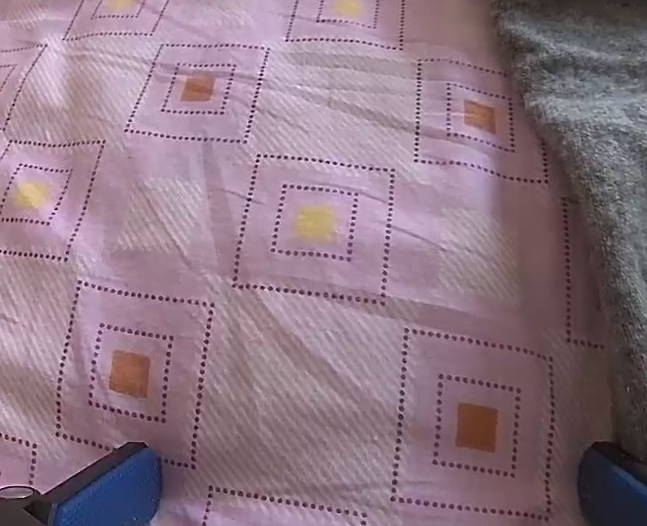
Which is nearer to the camera, would you say: the spot at (x=480, y=454) or the spot at (x=638, y=150)?
Answer: the spot at (x=480, y=454)
Is it the spot at (x=572, y=293) or the spot at (x=407, y=64) that's farther from the camera?
Answer: the spot at (x=407, y=64)
Does the spot at (x=509, y=37) lie beyond 30 cm of the camera? Reply YES or NO.
Answer: NO
Looking at this photo, what's the depth of the spot at (x=571, y=169)? Measure in cm. Roughly is fine.
Answer: roughly 16 cm
Depth to the spot at (x=479, y=168), please. Measure in cm. Roughly is fine.
Answer: roughly 16 cm
